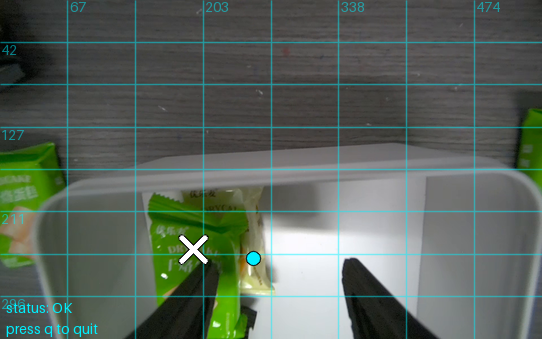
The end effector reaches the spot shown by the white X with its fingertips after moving 1.6 in left, 0.4 in up and 0.2 in forward.
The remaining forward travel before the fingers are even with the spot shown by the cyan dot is 0.6 in.
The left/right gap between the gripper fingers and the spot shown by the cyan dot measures 0.5 in left.
